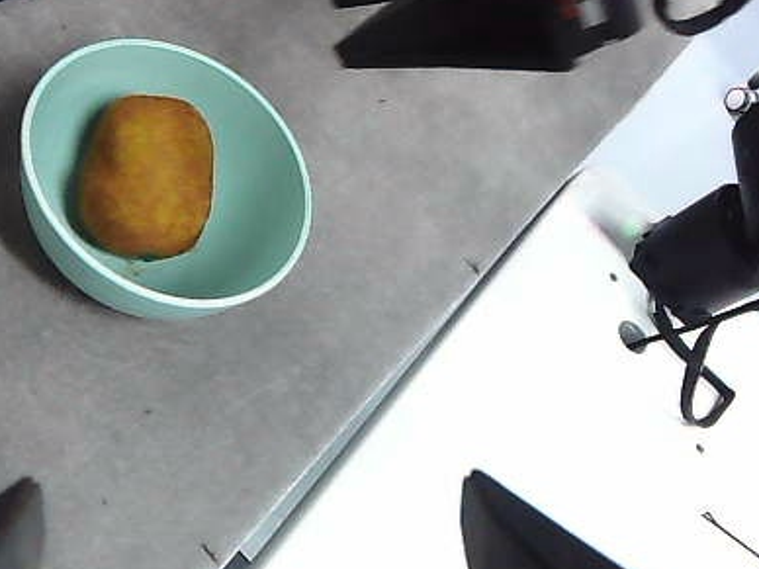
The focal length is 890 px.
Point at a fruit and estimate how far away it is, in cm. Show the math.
Position in the image: (145, 173)
Endpoints: (141, 256), (148, 96)
Apparent size = sqrt((148 - 141)^2 + (256 - 96)^2) = 160 px
Real size: about 6.7 cm
Depth = focal length * real size / apparent size = 890 * 6.7 / 160 = 37.3 cm
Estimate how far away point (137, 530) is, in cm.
33.5
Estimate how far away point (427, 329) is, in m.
0.443
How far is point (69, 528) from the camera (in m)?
0.325
